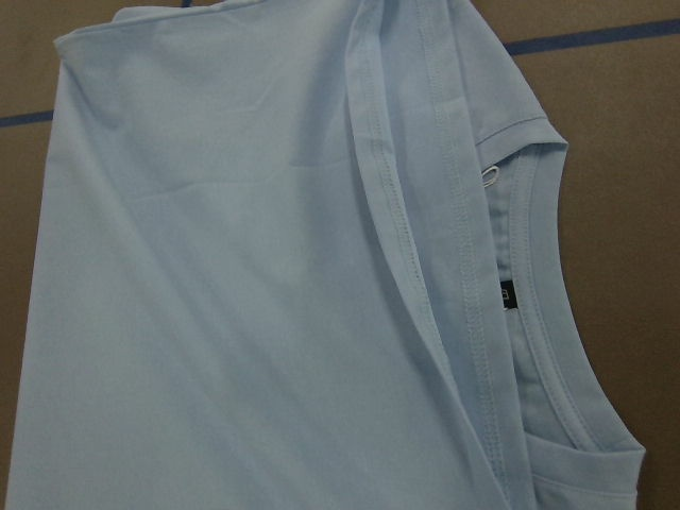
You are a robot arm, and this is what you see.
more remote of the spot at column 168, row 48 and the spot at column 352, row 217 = spot at column 168, row 48
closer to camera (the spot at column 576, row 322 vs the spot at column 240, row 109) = spot at column 576, row 322
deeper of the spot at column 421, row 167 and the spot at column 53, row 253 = spot at column 53, row 253
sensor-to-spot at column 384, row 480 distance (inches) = 10.1
